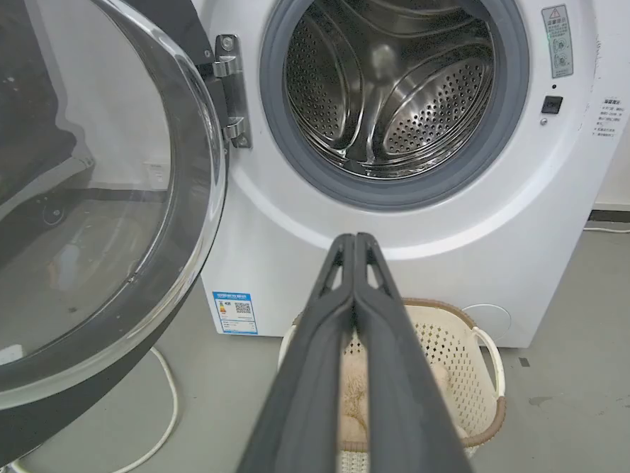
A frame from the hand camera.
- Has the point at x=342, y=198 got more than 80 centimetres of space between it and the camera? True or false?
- false
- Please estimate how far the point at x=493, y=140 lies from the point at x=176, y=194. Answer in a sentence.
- I'd say 38.9 centimetres.
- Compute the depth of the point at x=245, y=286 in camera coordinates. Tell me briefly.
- 61.8 centimetres.
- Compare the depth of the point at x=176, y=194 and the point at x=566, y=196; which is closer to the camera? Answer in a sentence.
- The point at x=176, y=194 is nearer.
